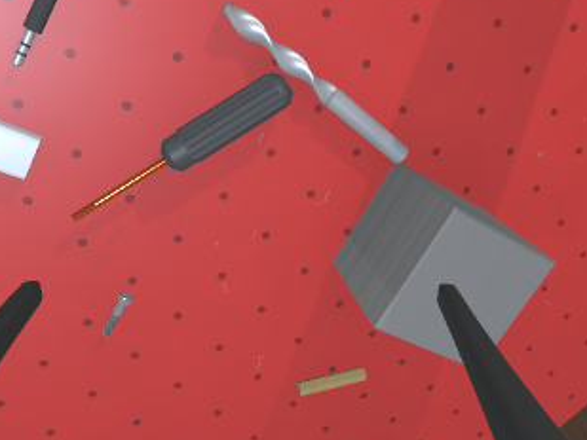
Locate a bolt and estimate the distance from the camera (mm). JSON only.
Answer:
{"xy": [116, 311], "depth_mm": 248}

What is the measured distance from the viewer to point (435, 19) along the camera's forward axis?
0.233 meters

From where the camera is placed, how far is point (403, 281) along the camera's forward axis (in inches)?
8.53

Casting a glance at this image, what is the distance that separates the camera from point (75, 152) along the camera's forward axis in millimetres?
221

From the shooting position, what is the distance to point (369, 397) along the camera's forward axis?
31.1 centimetres

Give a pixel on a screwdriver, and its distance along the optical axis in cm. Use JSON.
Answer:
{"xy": [211, 131], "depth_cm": 21.5}

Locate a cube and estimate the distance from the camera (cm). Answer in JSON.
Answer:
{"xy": [430, 253], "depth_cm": 21.2}
